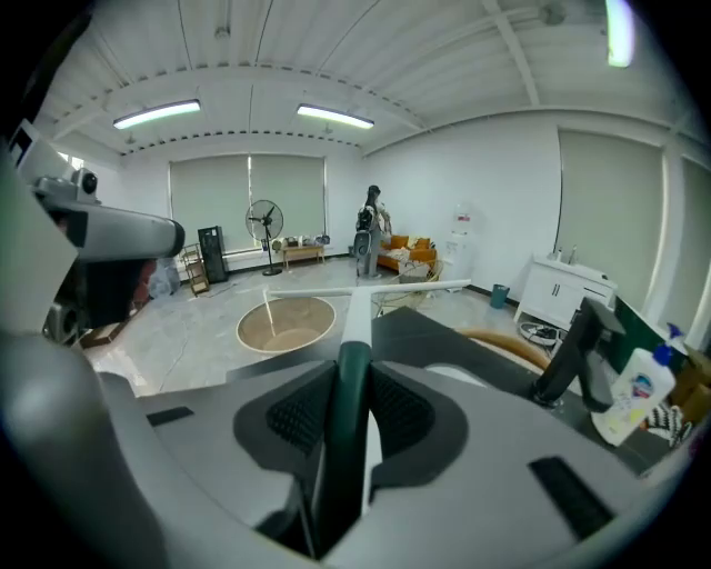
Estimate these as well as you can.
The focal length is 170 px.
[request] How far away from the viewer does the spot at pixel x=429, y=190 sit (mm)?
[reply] Its depth is about 2655 millimeters.
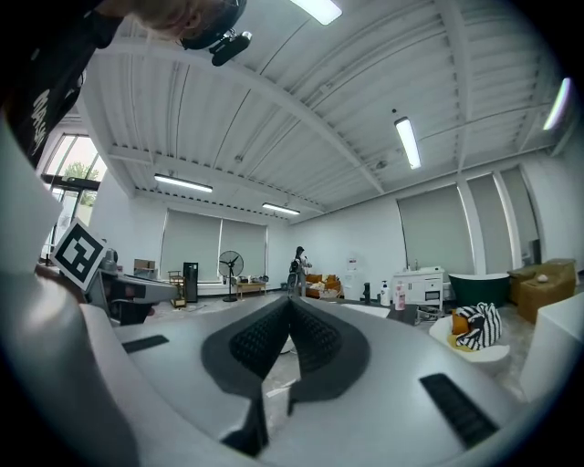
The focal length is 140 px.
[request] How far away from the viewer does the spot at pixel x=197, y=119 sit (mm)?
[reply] Its depth is about 1269 millimeters.
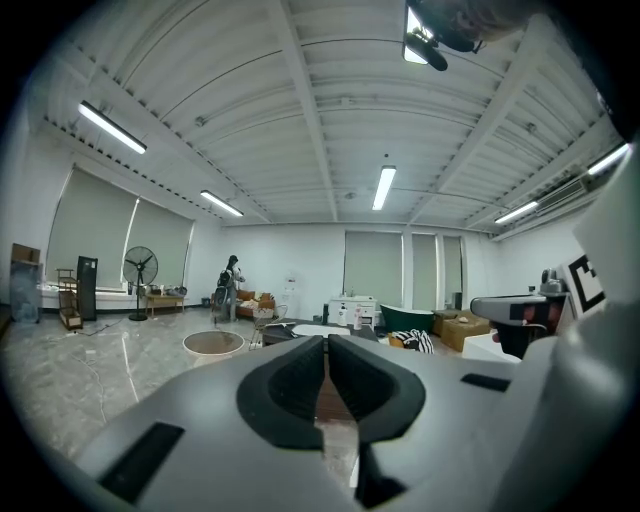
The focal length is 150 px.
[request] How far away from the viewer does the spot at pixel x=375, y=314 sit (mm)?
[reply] Its depth is about 3189 millimeters.
